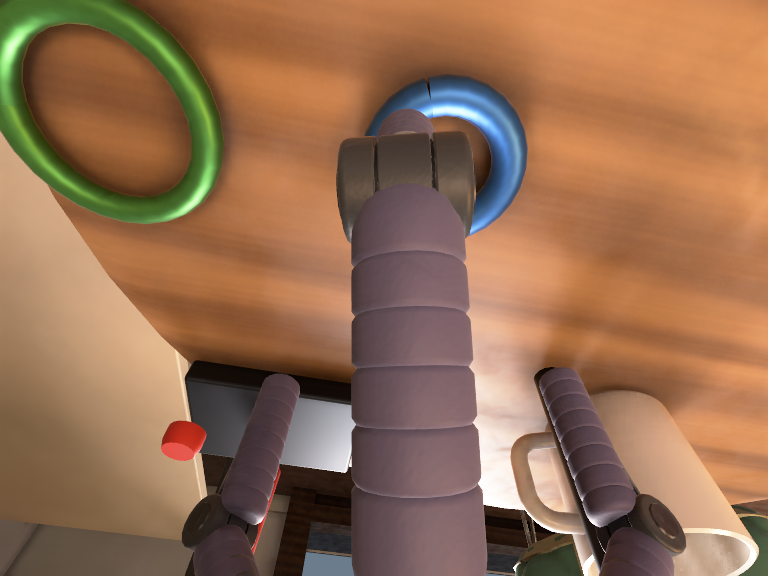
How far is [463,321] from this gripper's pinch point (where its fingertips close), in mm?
89

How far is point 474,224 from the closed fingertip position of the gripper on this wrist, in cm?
8.0

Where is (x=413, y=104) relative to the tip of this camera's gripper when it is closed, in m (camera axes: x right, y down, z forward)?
(0.002, -0.084, 0.030)

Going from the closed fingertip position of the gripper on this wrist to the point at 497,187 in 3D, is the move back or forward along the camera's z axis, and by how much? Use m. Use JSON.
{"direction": "forward", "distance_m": 0.051}

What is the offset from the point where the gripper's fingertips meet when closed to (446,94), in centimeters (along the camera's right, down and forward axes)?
(1.5, -8.6, 2.8)

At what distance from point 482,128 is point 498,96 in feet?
0.04

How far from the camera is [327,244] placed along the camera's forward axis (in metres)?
0.22

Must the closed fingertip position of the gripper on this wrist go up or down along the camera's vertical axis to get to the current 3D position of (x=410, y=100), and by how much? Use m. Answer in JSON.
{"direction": "up", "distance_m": 0.085}

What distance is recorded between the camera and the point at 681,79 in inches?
6.60

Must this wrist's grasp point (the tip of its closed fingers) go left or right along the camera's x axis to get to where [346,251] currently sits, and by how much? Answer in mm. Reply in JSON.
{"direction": "left", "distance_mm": 30}

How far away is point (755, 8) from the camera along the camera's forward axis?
153mm

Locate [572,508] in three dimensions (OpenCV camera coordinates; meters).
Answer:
(0.117, 0.137, 0.252)

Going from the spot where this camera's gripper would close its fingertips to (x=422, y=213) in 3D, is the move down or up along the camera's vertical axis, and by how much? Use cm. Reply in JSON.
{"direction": "up", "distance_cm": 1.8}

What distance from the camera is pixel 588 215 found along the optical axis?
205 mm

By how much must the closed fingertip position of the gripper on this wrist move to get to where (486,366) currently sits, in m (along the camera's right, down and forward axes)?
(0.059, 0.042, 0.140)

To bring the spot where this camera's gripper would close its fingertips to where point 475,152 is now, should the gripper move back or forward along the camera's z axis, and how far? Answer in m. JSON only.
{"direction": "forward", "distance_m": 0.056}

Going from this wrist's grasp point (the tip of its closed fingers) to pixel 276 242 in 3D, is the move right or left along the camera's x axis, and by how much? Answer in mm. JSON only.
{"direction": "left", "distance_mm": 68}

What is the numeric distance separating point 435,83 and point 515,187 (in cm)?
5.7

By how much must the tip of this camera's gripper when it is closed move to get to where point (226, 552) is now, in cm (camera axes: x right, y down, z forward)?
(-4.9, 5.5, -3.2)

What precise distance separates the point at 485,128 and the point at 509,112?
0.01 meters
